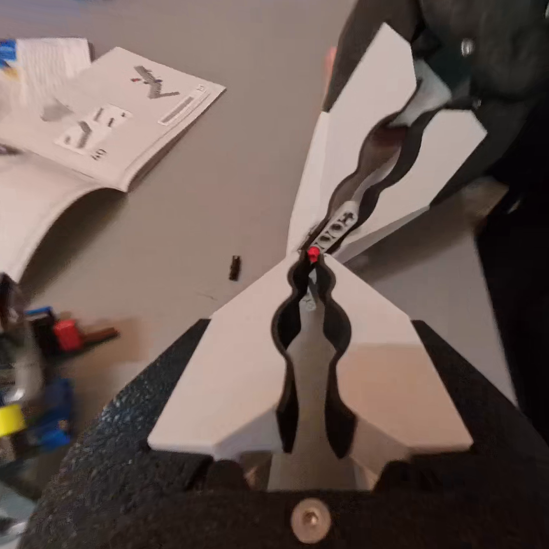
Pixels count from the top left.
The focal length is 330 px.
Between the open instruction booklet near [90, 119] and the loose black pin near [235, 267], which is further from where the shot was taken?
the open instruction booklet

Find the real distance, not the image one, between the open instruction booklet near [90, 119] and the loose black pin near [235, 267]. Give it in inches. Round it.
6 inches

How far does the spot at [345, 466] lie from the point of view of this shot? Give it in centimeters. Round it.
15 centimeters

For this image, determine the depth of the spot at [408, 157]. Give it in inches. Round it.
6 inches

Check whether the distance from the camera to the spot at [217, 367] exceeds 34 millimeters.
yes

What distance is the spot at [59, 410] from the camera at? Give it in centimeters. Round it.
15 centimeters

